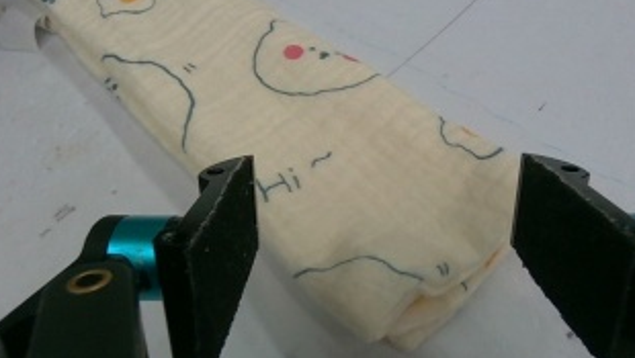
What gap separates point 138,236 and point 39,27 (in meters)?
0.228

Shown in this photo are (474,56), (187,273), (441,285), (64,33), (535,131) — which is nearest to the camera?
(187,273)

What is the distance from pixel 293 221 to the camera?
0.419 ft

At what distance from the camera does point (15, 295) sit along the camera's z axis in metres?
0.163

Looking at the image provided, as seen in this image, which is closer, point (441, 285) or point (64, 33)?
point (441, 285)

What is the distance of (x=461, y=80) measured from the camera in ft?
0.557

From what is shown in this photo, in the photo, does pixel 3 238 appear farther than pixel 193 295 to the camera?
Yes

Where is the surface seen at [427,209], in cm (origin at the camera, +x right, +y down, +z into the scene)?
(3.1, 0.9, 12.6)

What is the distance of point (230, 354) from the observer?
5.33 inches

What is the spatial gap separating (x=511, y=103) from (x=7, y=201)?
20.4cm

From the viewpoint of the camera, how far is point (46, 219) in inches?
7.04

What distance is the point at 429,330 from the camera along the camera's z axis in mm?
122

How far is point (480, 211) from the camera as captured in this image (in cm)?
12.1

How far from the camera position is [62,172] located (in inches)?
7.48

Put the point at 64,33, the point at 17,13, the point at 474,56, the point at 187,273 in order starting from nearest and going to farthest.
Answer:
1. the point at 187,273
2. the point at 474,56
3. the point at 64,33
4. the point at 17,13

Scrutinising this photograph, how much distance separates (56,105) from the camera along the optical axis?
0.214m

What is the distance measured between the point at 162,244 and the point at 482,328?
95 millimetres

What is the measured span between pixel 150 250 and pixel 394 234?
6.6cm

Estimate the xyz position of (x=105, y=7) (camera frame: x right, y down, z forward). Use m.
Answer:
(-0.097, -0.079, 0.207)

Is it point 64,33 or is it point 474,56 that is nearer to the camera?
point 474,56

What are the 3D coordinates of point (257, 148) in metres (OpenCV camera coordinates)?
(-0.019, -0.010, 0.146)

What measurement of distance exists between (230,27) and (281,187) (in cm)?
8.2

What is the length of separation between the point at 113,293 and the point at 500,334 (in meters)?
0.102
